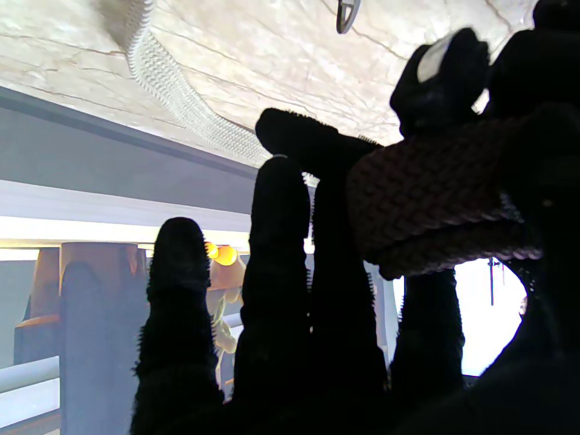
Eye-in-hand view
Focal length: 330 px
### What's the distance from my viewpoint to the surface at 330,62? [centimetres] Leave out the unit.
24.0

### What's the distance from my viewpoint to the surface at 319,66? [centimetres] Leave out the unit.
24.7

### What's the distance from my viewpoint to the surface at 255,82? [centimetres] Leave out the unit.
28.0

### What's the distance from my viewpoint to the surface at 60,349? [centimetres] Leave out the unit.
32.1

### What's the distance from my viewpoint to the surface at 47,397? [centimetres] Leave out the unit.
30.7

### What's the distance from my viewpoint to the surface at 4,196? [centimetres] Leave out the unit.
31.0

